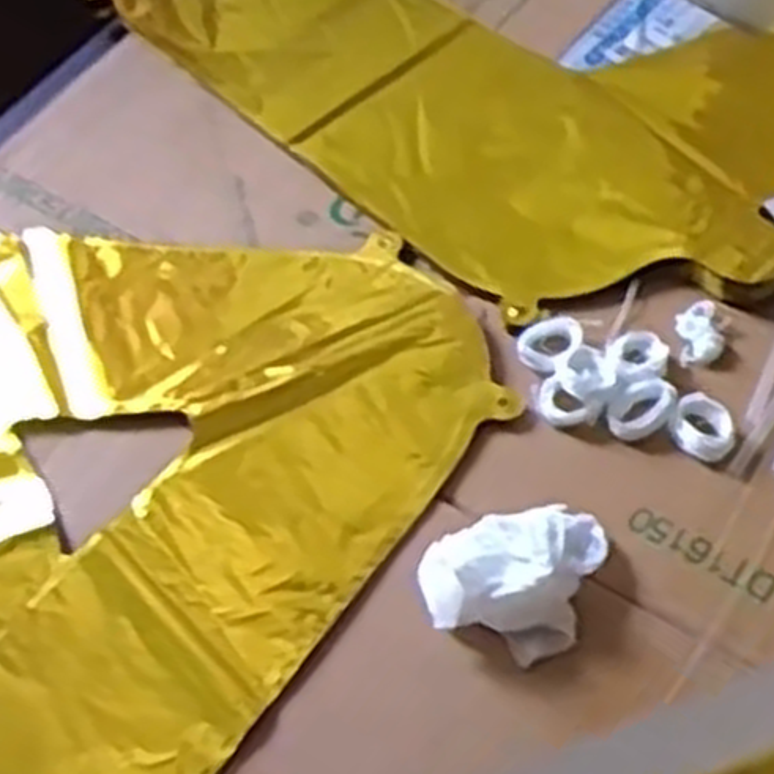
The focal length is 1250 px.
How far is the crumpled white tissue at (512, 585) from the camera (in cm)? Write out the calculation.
Endpoints: (418, 563), (605, 561)
Physical size ≈ 7.1 cm
Size in the image = √((605 − 418)² + (563 − 561)²) = 187 px
Depth = focal length × physical size / size in the image = 1250 × 7.1 / 187 = 47.5 cm
